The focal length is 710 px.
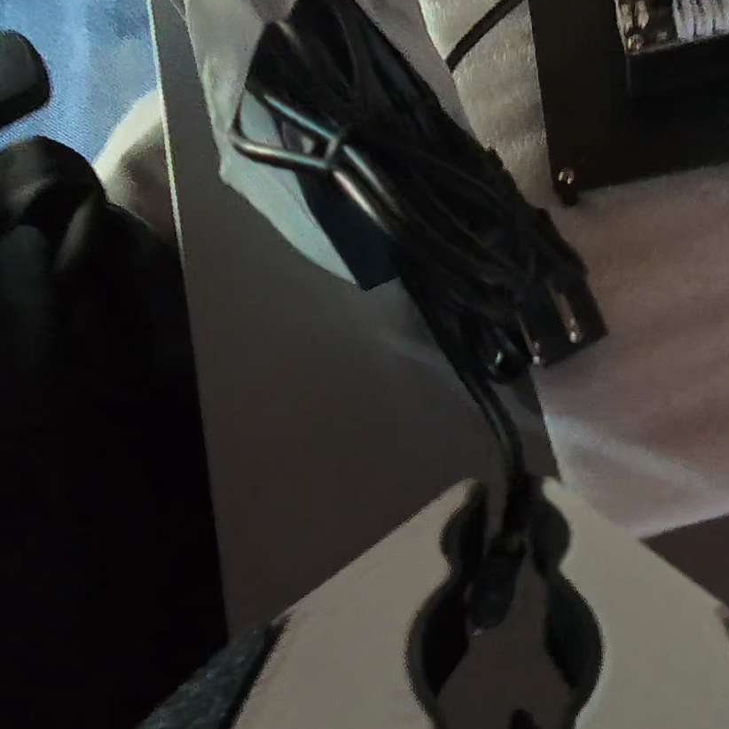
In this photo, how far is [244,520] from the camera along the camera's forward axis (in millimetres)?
253

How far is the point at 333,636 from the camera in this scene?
8.9 centimetres

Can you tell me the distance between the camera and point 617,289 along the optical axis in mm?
244

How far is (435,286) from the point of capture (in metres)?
0.180

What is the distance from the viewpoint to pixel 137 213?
0.493 meters

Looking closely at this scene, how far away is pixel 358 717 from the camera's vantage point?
0.075m

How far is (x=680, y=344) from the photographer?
225mm
